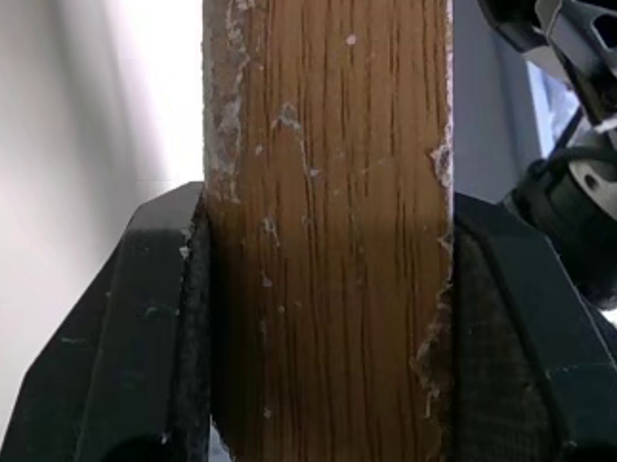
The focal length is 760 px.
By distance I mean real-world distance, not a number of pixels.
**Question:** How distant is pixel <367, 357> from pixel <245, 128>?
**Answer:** About 2.7 cm, straight-line.

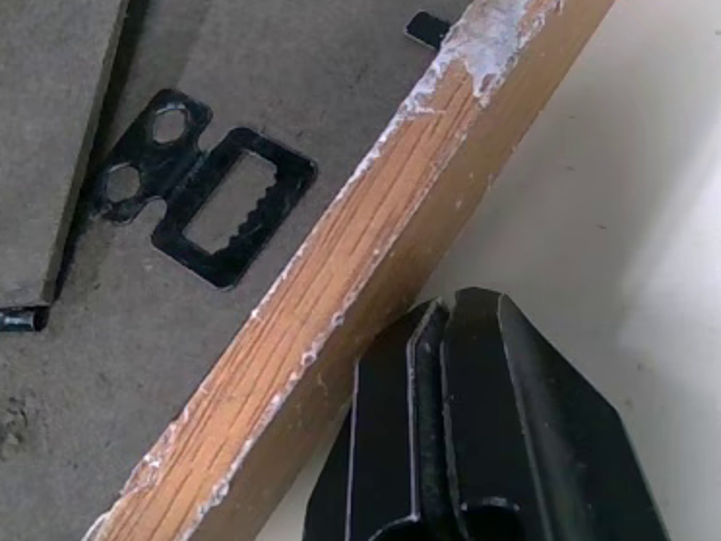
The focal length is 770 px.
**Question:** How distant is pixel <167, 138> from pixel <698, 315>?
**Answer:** About 8.0 cm, straight-line.

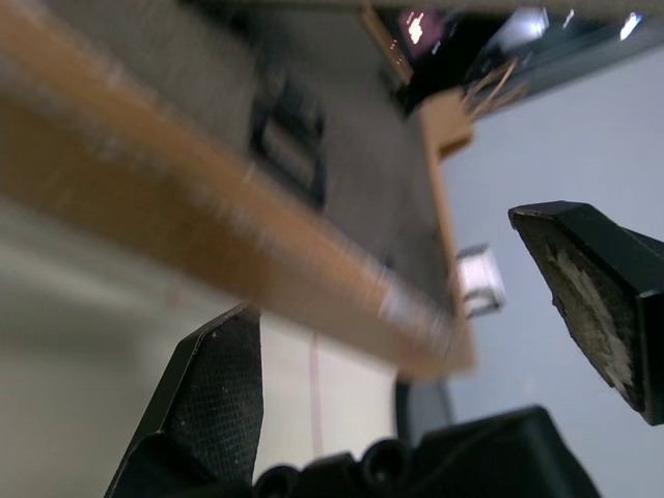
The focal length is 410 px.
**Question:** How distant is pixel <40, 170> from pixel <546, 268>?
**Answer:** About 9.5 cm, straight-line.

